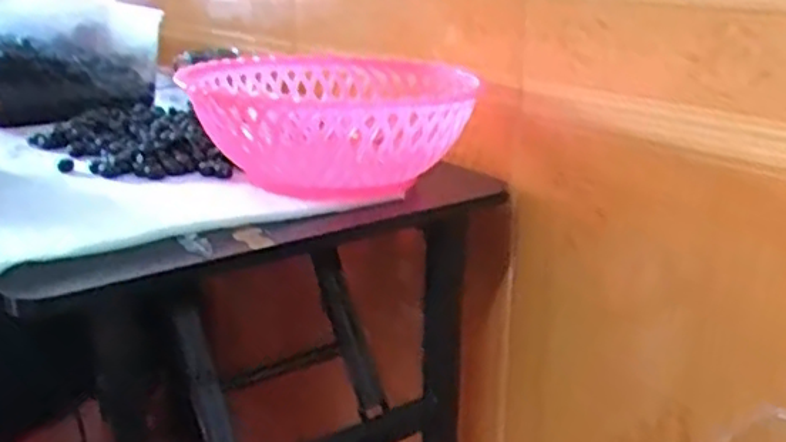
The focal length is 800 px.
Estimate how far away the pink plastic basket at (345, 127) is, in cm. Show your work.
Edge pixels: (175, 83), (479, 83)
Physical size ≈ 33.3 cm
Size in pixels = 479 − 175 = 304 px
Depth = focal length × physical size ÷ size in pixels = 800 × 33.3 ÷ 304 = 87.6 cm
